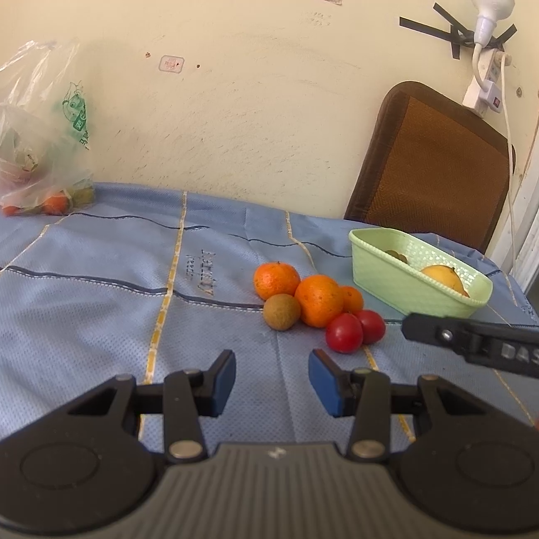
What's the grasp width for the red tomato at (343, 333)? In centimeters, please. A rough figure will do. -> 3
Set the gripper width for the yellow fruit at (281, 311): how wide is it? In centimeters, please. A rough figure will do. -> 3
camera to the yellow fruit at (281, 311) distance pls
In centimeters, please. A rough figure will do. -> 23
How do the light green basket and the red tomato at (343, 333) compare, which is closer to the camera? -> red tomato
